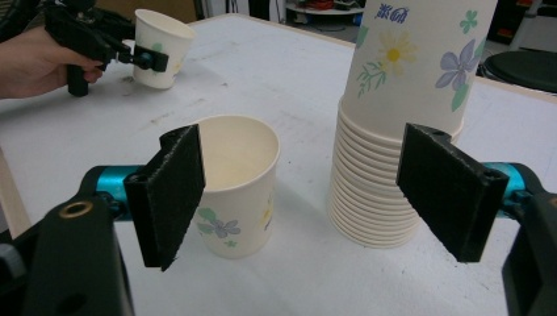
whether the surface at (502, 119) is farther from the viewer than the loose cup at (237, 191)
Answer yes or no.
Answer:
Yes
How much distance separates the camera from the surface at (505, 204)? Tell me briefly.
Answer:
It's 75 millimetres away.
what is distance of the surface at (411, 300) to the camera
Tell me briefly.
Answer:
Depth: 177 millimetres.
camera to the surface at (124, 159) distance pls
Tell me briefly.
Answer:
About 289 millimetres from the camera.
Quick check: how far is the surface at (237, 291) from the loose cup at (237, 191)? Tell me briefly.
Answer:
About 78 millimetres apart.
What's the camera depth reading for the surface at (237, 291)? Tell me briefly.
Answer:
Somewhere near 185 millimetres.
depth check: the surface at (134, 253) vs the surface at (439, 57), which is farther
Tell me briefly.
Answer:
The surface at (134, 253) is the farther one.
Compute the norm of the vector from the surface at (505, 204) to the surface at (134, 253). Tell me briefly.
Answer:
~219 millimetres
